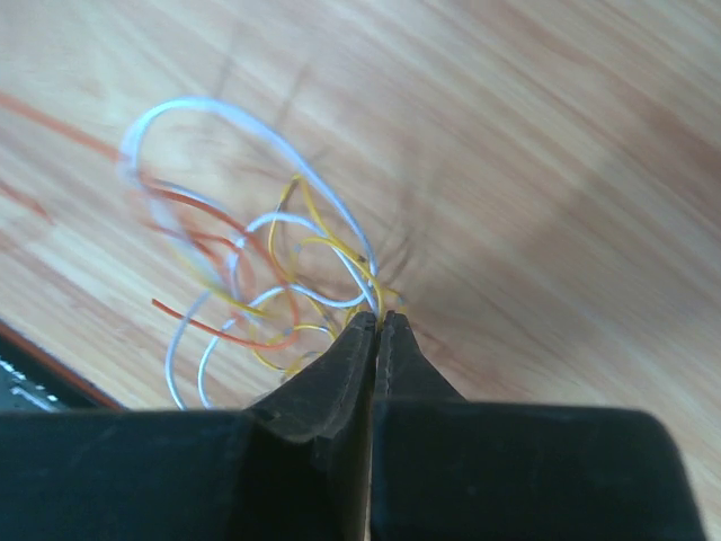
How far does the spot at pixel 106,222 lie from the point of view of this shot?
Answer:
19.8 centimetres
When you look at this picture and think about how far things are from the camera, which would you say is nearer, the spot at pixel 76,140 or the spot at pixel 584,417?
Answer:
The spot at pixel 584,417
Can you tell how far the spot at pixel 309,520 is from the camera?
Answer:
6.0 centimetres
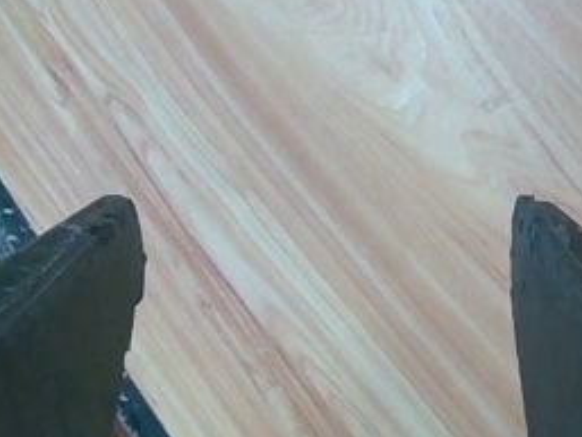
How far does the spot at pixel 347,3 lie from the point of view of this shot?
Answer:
29.3 centimetres
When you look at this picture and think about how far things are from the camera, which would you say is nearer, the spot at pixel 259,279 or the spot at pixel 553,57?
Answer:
The spot at pixel 553,57
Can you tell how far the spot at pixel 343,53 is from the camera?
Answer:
29.7 centimetres
